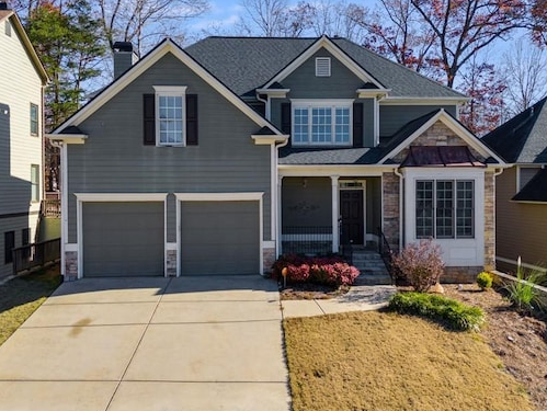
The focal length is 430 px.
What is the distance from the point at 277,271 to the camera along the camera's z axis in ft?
40.7

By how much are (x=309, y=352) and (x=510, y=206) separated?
1339 centimetres

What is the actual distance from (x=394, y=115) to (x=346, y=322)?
31.8ft

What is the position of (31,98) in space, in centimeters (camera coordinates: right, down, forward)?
(-1127, -501, 2010)

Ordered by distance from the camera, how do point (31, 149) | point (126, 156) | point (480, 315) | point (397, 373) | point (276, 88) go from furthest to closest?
1. point (31, 149)
2. point (276, 88)
3. point (126, 156)
4. point (480, 315)
5. point (397, 373)

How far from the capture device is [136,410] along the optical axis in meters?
6.40

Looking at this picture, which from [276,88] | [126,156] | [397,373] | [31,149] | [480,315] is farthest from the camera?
[31,149]

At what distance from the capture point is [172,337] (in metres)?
8.82

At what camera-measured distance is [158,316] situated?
9897 mm

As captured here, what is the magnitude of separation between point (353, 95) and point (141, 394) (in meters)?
11.8

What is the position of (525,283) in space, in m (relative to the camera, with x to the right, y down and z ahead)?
(6.54, 2.01, 11.21)

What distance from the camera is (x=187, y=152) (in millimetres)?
12648

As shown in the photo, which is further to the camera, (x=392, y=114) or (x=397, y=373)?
(x=392, y=114)

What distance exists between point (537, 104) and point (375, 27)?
13.6 meters

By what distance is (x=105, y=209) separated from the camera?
41.6ft

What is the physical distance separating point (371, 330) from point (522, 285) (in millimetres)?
5083

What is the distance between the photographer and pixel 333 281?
11.8 metres

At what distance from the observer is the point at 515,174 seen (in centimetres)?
1720

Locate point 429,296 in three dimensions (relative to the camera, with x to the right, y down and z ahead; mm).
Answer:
(3661, 2132, 10203)

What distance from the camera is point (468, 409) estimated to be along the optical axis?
6.46 m

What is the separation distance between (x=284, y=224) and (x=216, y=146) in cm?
418

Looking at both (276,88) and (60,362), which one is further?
(276,88)

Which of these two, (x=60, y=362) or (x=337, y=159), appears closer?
(x=60, y=362)
